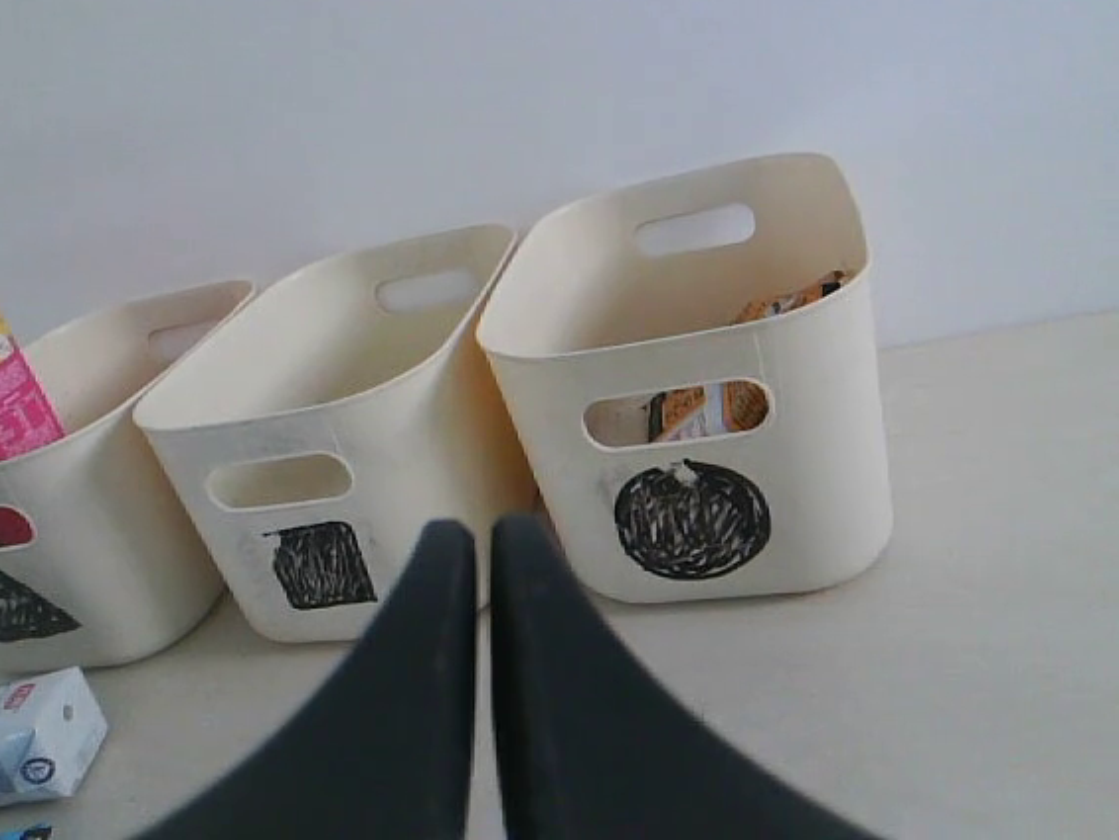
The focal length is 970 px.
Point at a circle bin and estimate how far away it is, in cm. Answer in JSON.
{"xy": [607, 311], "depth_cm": 64.1}
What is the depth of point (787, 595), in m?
0.450
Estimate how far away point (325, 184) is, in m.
0.663
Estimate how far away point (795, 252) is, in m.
0.587
